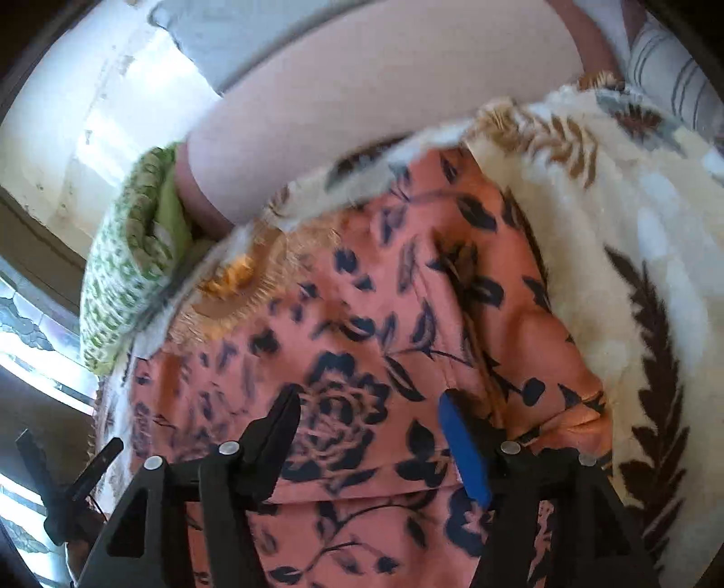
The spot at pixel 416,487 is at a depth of 4.1 inches.
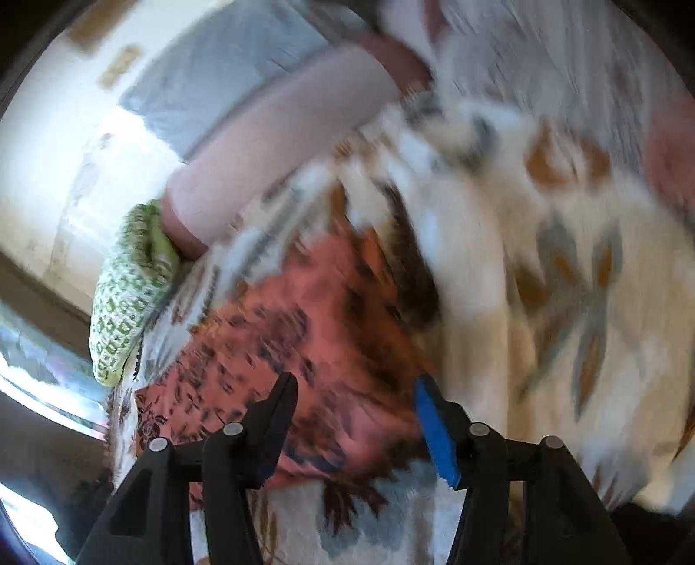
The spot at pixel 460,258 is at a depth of 7.4 inches.
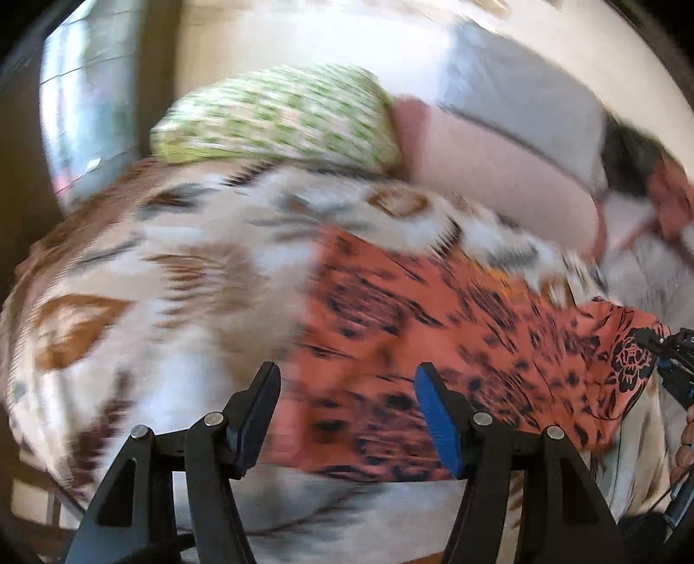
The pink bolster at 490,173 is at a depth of 21.8 inches.
